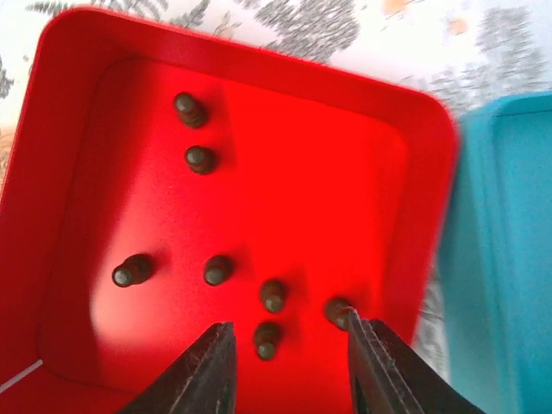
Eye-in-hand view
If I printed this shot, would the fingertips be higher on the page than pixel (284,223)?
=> no
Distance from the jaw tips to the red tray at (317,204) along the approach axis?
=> 124 mm
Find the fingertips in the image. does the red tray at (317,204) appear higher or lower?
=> higher
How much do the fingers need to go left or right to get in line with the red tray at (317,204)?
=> 9 mm right
